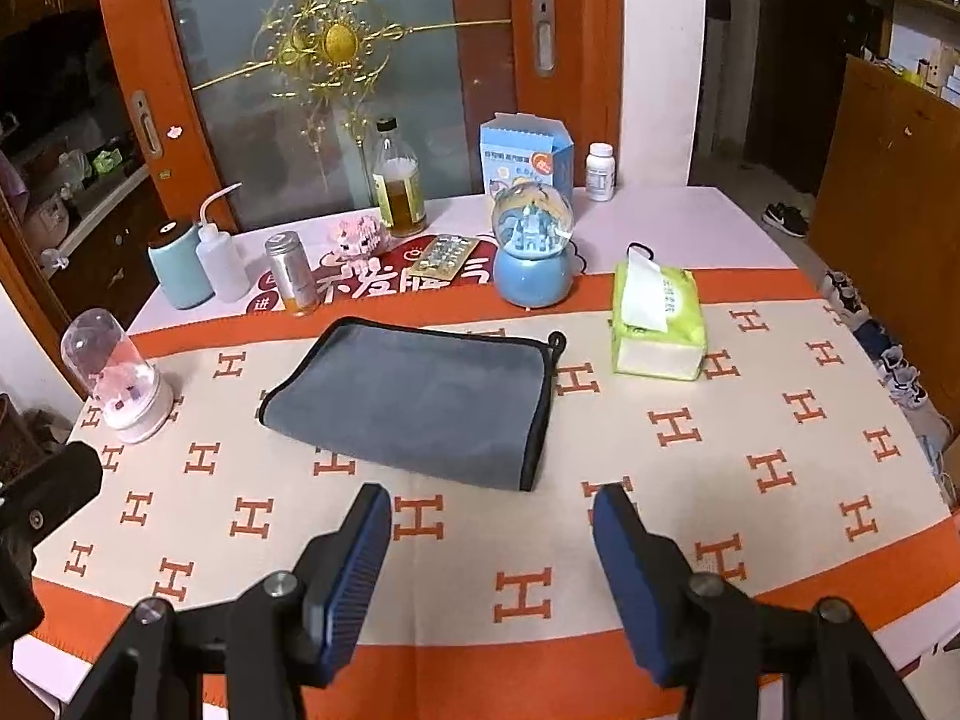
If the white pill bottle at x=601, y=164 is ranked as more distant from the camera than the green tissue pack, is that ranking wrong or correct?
correct
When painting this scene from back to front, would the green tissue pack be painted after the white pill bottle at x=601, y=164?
yes
